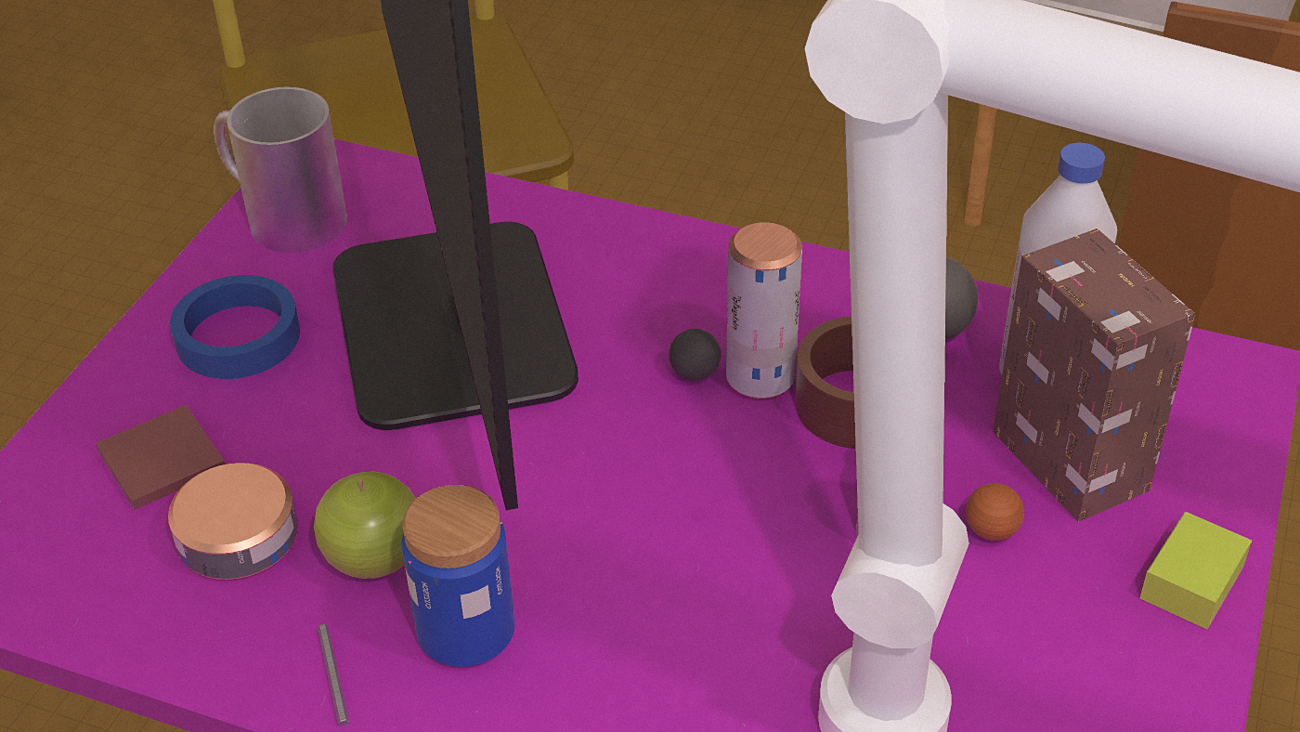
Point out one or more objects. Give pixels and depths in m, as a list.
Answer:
- box [1195,569]: 1.153 m
- tile [159,456]: 1.274 m

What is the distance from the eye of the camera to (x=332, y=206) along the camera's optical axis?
1456mm

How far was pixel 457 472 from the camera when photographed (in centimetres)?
127.0

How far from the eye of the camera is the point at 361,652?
115.0cm

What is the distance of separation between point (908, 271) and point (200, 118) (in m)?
2.659

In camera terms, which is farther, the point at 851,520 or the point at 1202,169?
the point at 1202,169

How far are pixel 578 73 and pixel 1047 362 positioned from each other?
7.480 feet

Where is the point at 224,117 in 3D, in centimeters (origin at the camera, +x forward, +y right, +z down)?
(144.9, -35.4, -20.7)

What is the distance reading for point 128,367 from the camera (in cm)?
136.0

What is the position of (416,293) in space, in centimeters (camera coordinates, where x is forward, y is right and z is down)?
(140.5, -18.8, -5.9)

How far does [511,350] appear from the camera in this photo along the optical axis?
1.352 m

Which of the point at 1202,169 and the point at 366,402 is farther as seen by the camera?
the point at 1202,169

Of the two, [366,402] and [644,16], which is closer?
[366,402]

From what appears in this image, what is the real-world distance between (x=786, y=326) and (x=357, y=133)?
1.296 metres

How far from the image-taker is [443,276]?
1.420 metres

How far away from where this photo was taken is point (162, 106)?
3.304 meters

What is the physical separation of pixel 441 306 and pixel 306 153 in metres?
0.165

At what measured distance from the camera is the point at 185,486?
1.216 m
